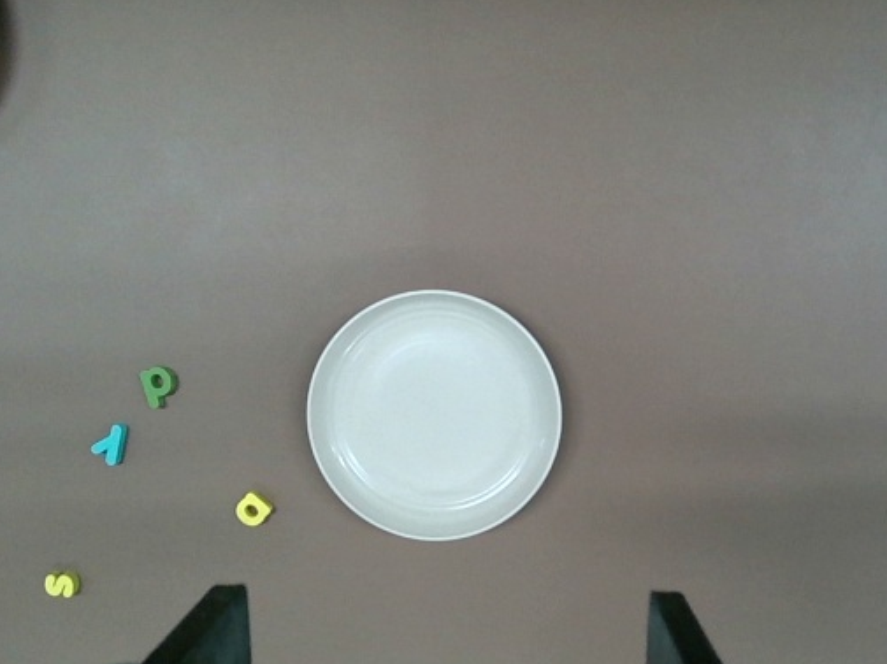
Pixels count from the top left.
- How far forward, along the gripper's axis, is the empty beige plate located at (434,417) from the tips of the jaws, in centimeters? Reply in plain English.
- In the pointing direction, the distance still to close between the jaws and the empty beige plate located at (434,417) is 38.4 cm.
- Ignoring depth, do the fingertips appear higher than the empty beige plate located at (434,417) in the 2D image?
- No.
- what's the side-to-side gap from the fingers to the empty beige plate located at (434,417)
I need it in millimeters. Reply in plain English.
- With respect to the gripper tips, the lateral displacement of the empty beige plate located at (434,417) is 38 mm to the left.
